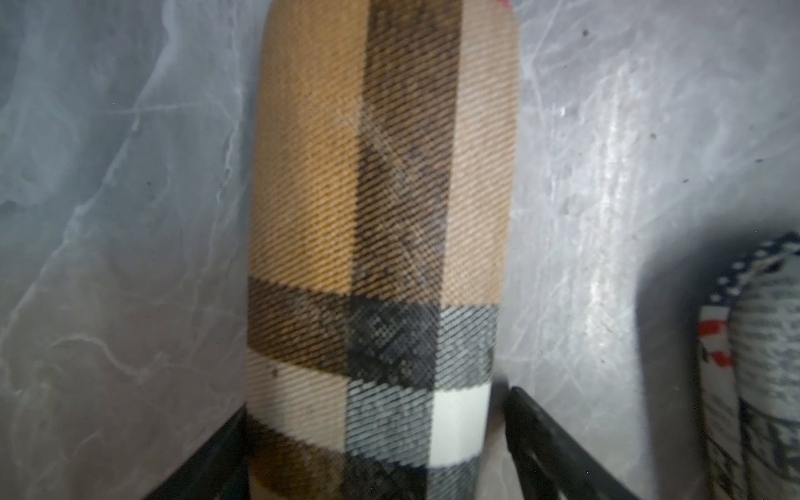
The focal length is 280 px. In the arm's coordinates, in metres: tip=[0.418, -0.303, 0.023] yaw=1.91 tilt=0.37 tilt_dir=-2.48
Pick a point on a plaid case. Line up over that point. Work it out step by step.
Plaid case: at (387, 129)
Where the gripper would land: (392, 403)
Error right in the image ≈ 0.002 m
Error up in the image ≈ 0.078 m
Image right, in the arm's axes = (cos(yaw), sin(yaw)) = (cos(1.91), sin(1.91)) = (-0.333, 0.943)
Image up, in the arm's axes = (-sin(yaw), cos(yaw)) = (-0.943, -0.333)
Move = error right × image right + error up × image up = 0.002 × (-0.333, 0.943) + 0.078 × (-0.943, -0.333) = (-0.074, -0.024) m
Target = tip + move = (0.418, -0.303) + (-0.074, -0.024) = (0.344, -0.327) m
Length of the move = √((-0.074)² + (-0.024)²) = 0.078 m
Lined up before the move (within 0.02 m)? 0.078 ≥ 0.02, so no
